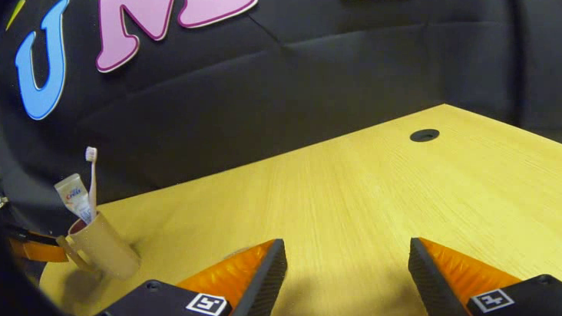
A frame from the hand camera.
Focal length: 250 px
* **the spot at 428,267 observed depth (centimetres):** 10
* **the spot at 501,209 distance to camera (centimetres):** 16
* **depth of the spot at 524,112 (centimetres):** 34
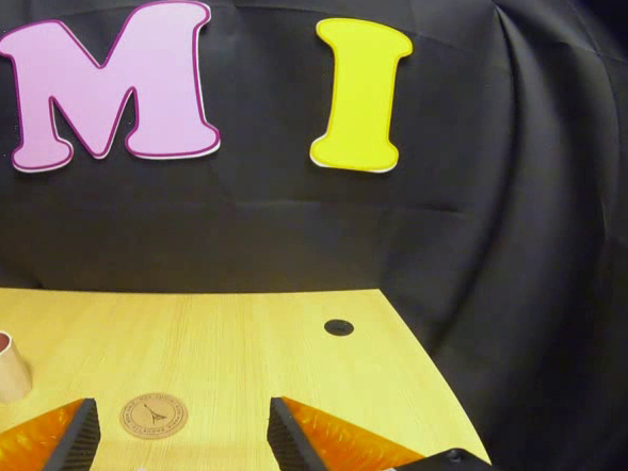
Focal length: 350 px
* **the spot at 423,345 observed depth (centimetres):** 78
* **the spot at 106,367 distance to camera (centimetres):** 41
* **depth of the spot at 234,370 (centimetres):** 46
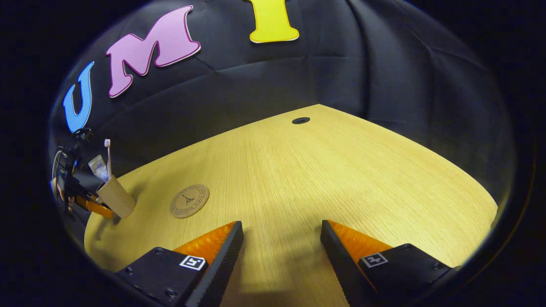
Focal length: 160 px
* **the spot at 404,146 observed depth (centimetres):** 21
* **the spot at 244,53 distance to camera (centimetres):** 38
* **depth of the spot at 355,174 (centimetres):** 20
